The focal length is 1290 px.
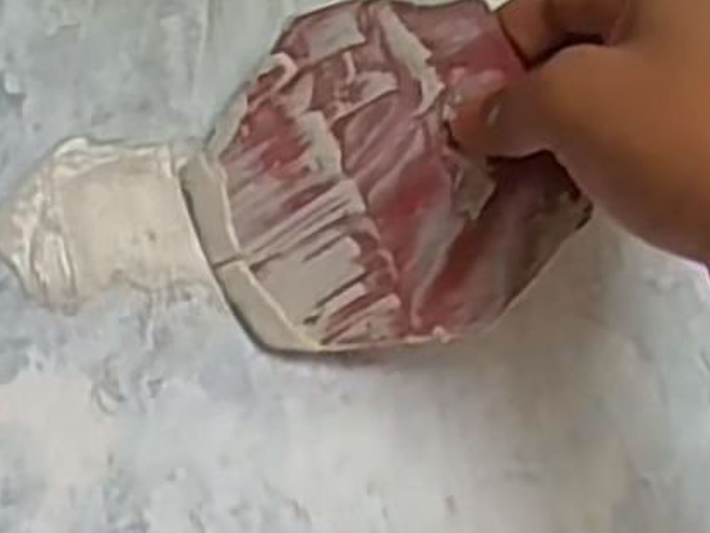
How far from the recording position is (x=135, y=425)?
0.36 meters

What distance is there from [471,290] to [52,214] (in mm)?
120

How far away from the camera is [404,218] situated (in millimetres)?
364

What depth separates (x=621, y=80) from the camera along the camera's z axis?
0.964 feet

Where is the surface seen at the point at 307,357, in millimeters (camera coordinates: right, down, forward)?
(-14, 26, 374)

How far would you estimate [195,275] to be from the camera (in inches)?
14.65

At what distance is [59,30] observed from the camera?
1.244 feet

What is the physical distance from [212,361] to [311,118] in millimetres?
75

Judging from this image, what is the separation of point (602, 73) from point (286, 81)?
107 millimetres

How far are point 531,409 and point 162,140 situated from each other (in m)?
0.14

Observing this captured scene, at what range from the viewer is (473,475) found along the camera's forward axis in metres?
0.38

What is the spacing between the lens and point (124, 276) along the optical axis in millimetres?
367

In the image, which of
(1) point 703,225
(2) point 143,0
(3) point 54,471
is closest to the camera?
(1) point 703,225

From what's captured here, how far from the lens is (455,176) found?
14.22 inches

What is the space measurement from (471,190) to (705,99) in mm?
90

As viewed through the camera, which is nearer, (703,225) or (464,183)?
(703,225)

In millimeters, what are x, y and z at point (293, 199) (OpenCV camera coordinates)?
(-18, -19, 371)

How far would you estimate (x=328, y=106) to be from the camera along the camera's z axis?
1.215ft

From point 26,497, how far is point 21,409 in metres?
0.02

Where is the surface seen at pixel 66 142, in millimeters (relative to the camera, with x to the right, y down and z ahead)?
(-84, -36, 371)

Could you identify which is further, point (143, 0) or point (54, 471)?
point (143, 0)

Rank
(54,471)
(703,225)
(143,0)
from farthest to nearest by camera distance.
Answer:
(143,0)
(54,471)
(703,225)

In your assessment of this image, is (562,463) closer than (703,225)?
No
